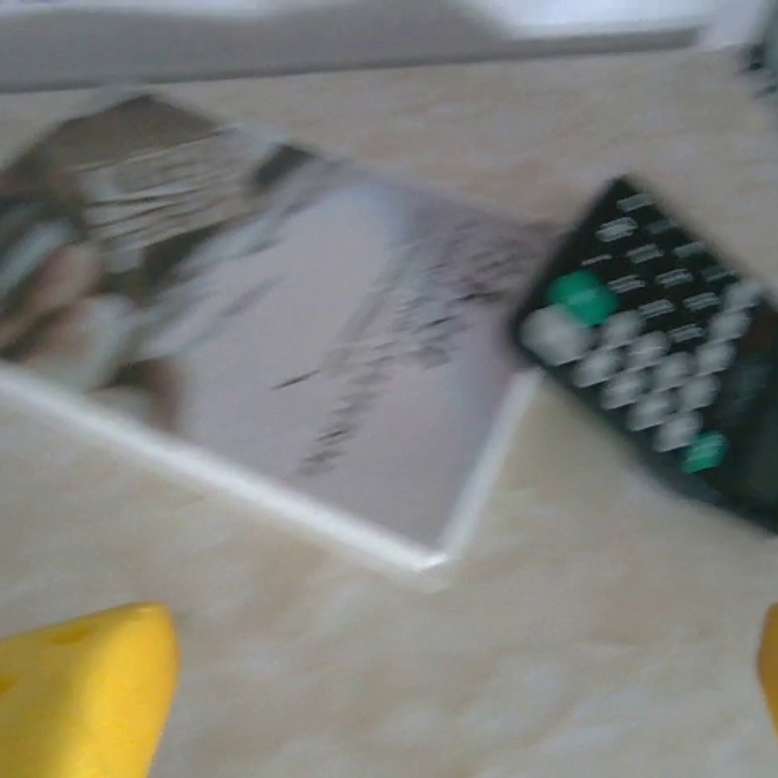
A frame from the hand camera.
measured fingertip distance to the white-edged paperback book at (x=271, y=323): 0.202 m
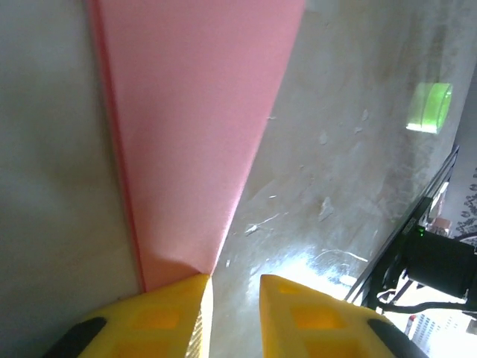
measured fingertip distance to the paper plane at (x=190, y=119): 0.055 m
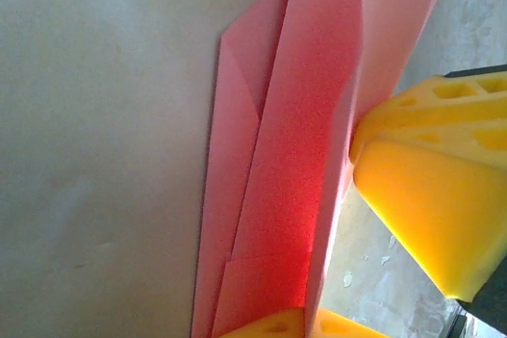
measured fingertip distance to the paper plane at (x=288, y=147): 0.045 m
